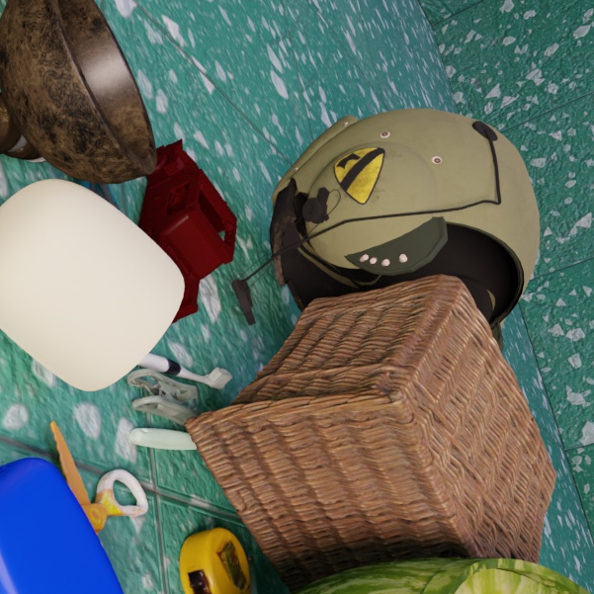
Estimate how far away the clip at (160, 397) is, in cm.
64.4
